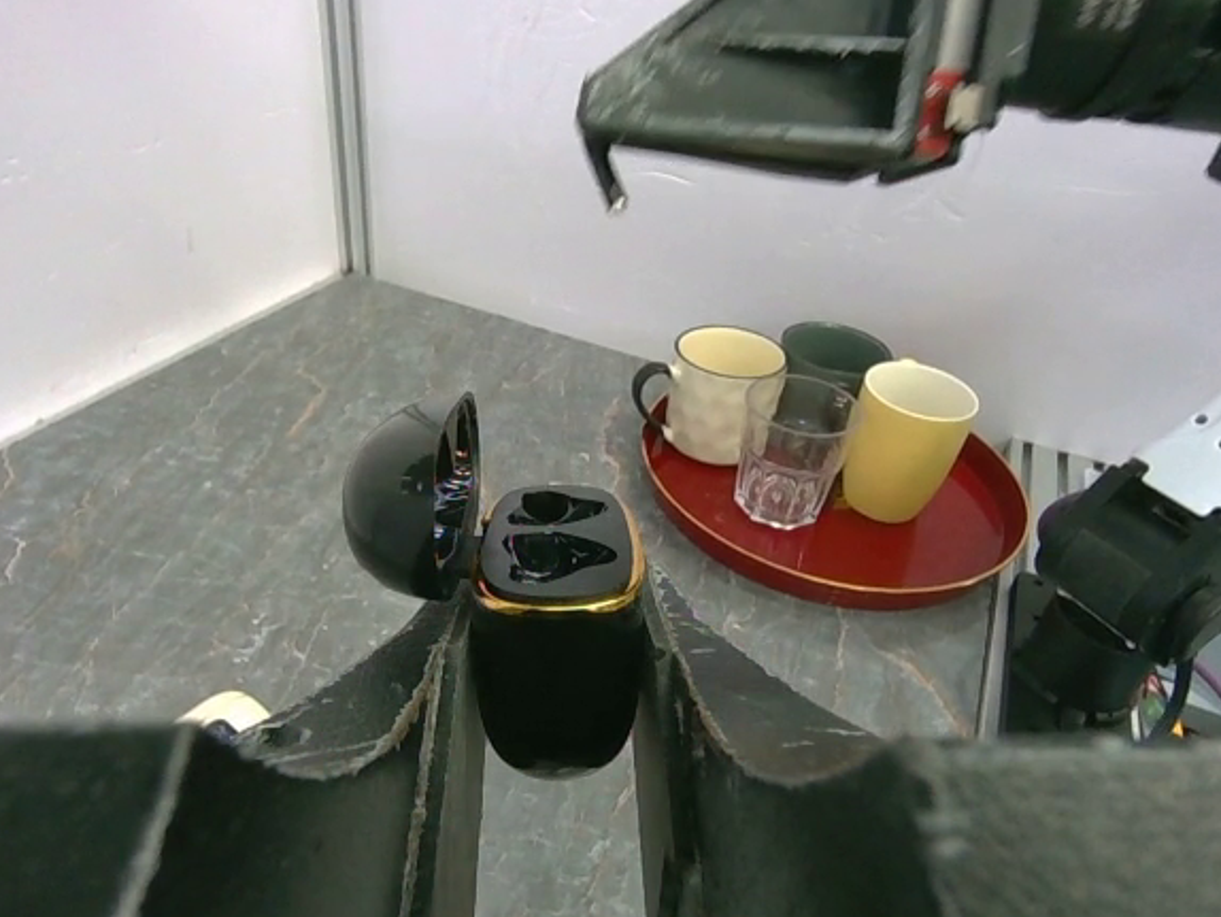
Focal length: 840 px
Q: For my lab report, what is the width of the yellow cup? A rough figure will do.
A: ~7 cm
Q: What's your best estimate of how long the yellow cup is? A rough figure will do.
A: ~12 cm
